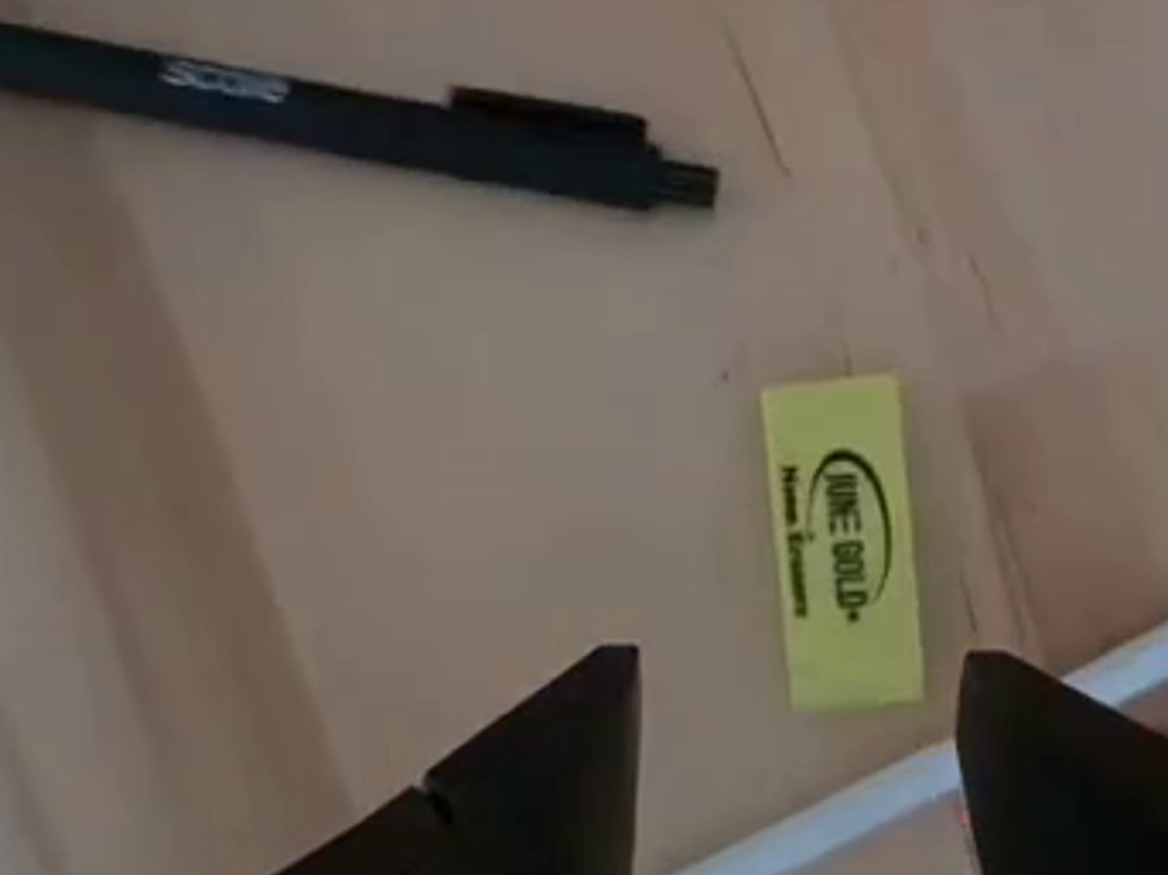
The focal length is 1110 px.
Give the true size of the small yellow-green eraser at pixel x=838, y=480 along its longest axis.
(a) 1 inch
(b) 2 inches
(b) 2 inches
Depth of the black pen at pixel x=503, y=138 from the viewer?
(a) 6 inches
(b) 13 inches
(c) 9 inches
(a) 6 inches
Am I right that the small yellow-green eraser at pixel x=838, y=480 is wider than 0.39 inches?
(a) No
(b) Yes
(b) Yes
